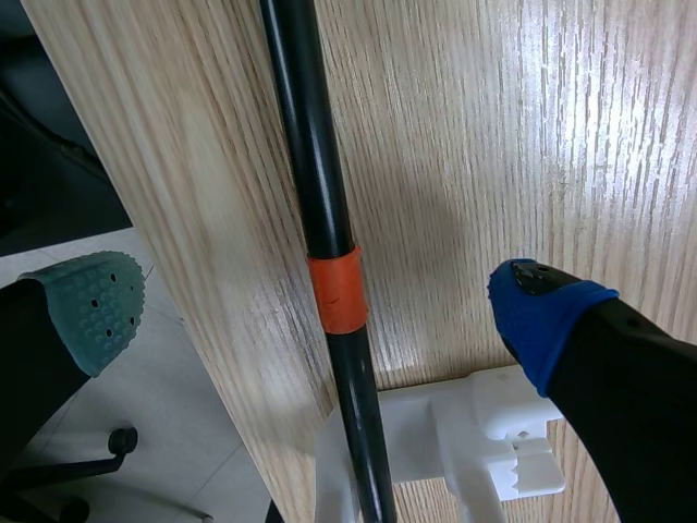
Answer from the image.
What distance separates the point at (252, 392) from the camera? Answer in millimeters. Use a full sentence.
Seen from the camera, the point at (252, 392) lies at a depth of 159 mm.
Where along the depth axis is the black charging rod at pixel (308, 163), counting from the camera? Answer in millimeters. Use a full sentence.
From where the picture was taken, the black charging rod at pixel (308, 163) is about 96 mm away.
Is distance camera to the point at (278, 251) smaller than 65 mm? (yes/no)
no
What's the 3D distance the black charging rod at pixel (308, 163) to the point at (377, 201)? Answer in millimeters. Use a full sentence.
The distance from the black charging rod at pixel (308, 163) to the point at (377, 201) is 32 mm.
Tell me the distance between the point at (248, 287) and the point at (183, 184). Answer in millimeters. Use a full sentence.
Measured point to point, the point at (248, 287) and the point at (183, 184) are 37 mm apart.
What's the camera depth reading for the point at (377, 201)? Answer in millimeters. Use a full sentence.
From where the picture was taken, the point at (377, 201) is about 122 mm away.
